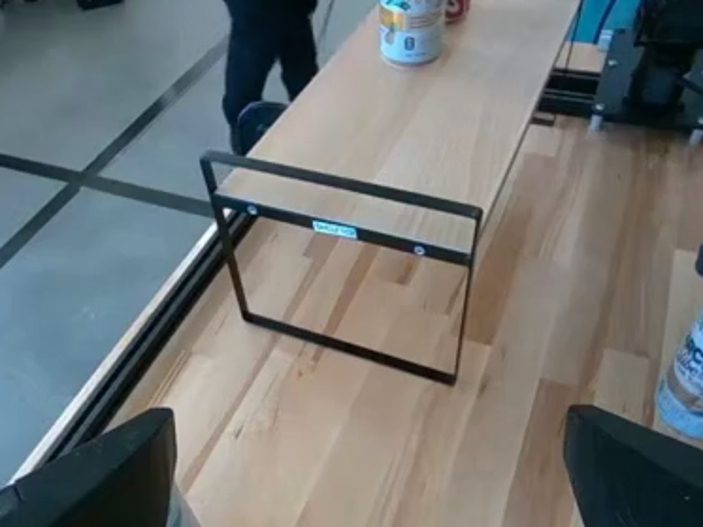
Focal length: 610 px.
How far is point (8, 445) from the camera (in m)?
1.522
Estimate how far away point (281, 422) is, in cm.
49.5
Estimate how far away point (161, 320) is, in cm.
56.2
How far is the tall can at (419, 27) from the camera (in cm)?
53.1
